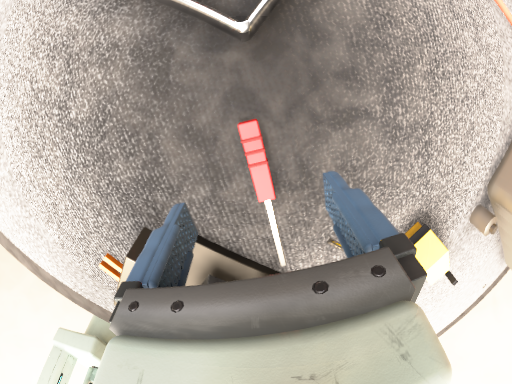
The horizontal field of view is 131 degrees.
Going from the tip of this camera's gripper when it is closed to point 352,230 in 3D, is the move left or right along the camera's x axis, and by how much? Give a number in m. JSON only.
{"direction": "right", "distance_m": 0.042}

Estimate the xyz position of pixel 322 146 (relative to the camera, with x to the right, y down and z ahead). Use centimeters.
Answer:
(8.0, -5.5, 25.7)

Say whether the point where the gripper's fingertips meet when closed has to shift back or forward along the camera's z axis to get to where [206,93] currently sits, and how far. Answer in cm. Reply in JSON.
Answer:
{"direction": "forward", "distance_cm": 7.3}

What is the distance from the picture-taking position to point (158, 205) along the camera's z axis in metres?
0.289

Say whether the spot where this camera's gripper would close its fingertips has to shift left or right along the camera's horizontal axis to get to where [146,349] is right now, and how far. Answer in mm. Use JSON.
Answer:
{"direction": "left", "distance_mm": 30}

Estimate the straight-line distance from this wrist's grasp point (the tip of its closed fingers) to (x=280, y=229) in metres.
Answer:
0.167

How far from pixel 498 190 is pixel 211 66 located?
54.1cm

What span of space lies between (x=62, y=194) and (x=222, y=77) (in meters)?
0.321

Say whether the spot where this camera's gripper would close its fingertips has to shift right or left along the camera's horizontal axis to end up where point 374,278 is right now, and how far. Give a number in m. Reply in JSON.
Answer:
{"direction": "right", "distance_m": 0.033}

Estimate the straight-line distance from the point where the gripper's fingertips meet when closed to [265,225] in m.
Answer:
0.158

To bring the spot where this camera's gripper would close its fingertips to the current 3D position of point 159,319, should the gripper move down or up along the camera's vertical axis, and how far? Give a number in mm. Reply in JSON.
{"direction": "down", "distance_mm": 30}

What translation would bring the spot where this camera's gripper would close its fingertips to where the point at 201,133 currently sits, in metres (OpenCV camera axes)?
(-0.063, -0.077, 0.094)

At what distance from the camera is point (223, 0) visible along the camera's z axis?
17.7 centimetres

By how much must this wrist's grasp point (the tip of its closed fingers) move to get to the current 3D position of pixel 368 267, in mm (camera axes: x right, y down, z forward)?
(33, 13, -96)

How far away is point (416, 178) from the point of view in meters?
0.278

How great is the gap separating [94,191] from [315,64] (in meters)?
0.345

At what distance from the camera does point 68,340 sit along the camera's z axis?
19.74 inches

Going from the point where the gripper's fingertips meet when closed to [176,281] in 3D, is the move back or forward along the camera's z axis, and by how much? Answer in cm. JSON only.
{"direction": "back", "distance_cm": 4.3}

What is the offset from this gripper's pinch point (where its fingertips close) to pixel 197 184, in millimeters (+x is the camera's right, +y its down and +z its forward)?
(-74, -19, 123)

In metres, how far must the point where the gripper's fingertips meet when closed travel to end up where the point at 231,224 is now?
0.159
